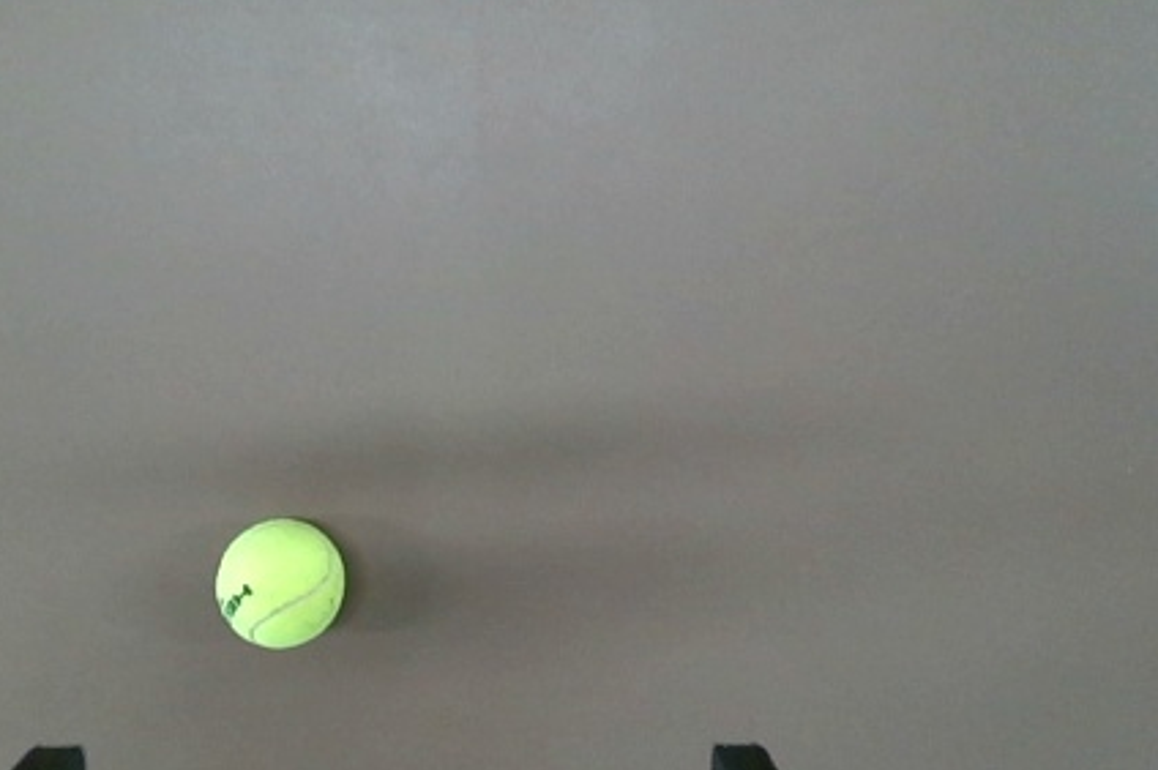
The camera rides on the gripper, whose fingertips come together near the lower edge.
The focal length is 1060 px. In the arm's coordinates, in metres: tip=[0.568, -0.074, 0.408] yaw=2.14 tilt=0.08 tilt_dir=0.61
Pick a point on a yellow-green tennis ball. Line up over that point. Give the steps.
Yellow-green tennis ball: at (282, 574)
Going straight down, the gripper lands at: (448, 356)
Error right in the image ~ -0.085 m
Error up in the image ~ -0.101 m
Image right, in the arm's axes = (cos(yaw), sin(yaw)) = (cos(2.14), sin(2.14)) = (-0.539, 0.842)
Image up, in the arm's axes = (-sin(yaw), cos(yaw)) = (-0.842, -0.539)
Move = error right * image right + error up * image up = -0.085 * (-0.539, 0.842) + (-0.101) * (-0.842, -0.539) = (0.131, -0.017) m
New position = tip + move = (0.568, -0.074) + (0.131, -0.017) = (0.699, -0.091) m
Length of the move = sqrt(0.131**2 + (-0.017)**2) = 0.132 m
Lined up before moving (within 0.02 m)? 0.132 >= 0.02, so no
